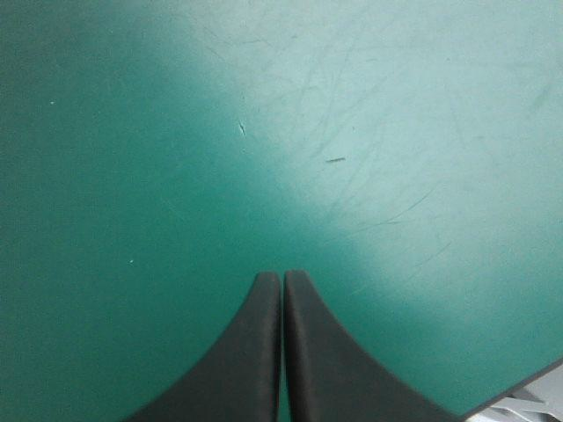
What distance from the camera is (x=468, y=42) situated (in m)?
0.21

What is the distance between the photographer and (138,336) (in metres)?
0.22

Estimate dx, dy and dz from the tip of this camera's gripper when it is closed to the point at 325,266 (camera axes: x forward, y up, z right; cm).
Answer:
(8.8, -0.6, 2.1)

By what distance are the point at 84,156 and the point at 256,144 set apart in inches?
3.60

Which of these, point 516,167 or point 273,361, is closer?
point 273,361

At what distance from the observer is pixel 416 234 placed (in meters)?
0.20

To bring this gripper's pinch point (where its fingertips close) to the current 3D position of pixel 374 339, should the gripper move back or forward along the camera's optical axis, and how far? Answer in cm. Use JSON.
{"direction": "forward", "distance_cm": 8.2}

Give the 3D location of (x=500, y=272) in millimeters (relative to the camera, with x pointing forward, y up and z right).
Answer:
(197, -37, 100)

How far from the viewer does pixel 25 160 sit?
23.5 centimetres

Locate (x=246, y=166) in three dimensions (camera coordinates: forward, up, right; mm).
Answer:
(218, 11, -16)

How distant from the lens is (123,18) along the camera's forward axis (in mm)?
235

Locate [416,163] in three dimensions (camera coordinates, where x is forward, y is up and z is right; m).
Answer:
(0.207, 0.012, 0.066)

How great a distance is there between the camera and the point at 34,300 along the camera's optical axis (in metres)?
0.23

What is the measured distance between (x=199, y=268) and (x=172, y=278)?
0.01 metres

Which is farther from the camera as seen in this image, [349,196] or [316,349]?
[349,196]

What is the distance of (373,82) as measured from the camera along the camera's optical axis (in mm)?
213

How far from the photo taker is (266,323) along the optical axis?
0.288 feet

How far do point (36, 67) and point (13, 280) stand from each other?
115 mm

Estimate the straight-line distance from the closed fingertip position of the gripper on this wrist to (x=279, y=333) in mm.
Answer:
23

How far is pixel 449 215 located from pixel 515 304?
47mm

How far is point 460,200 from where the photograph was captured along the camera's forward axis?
0.20m

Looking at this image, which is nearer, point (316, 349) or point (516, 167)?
point (316, 349)

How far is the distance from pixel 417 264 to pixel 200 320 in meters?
0.11

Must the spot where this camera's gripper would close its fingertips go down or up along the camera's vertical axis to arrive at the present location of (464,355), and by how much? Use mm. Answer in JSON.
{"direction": "down", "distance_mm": 43}

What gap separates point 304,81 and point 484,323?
0.461 feet
